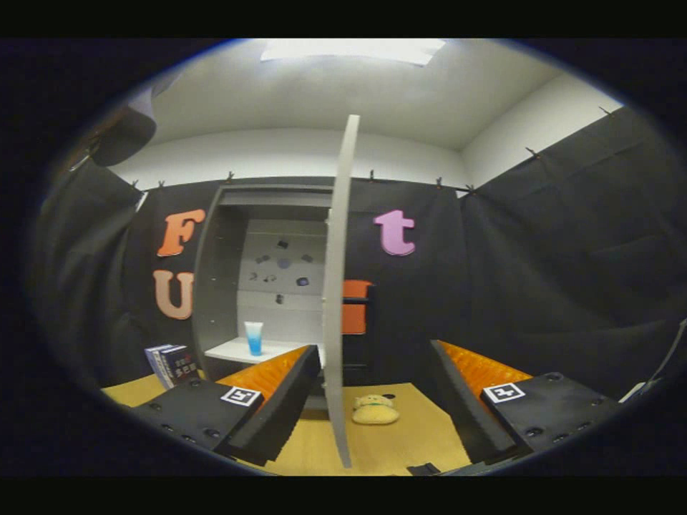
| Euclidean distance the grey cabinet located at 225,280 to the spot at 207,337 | 26.6 cm |
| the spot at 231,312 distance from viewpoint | 82.7 cm |
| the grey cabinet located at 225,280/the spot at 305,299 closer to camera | the grey cabinet located at 225,280 |
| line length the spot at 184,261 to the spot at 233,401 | 122.2 cm |
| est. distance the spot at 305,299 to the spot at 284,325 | 15.5 cm |
